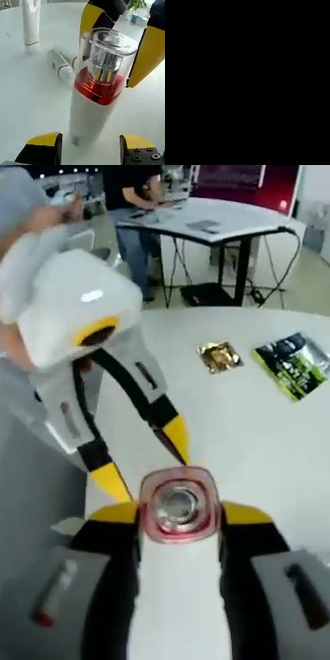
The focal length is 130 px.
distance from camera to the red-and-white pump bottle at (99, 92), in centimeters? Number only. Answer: 9.9
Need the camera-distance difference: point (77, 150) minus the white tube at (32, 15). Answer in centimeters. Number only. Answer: -9.7
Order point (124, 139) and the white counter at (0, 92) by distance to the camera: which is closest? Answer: point (124, 139)
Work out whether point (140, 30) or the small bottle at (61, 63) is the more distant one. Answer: point (140, 30)
